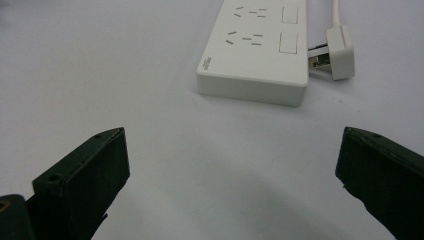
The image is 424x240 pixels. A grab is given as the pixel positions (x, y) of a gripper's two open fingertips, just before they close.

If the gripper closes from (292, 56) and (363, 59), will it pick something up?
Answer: Yes

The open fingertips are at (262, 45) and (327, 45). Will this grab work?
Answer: No

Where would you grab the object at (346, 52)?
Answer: [[299, 62], [372, 68]]

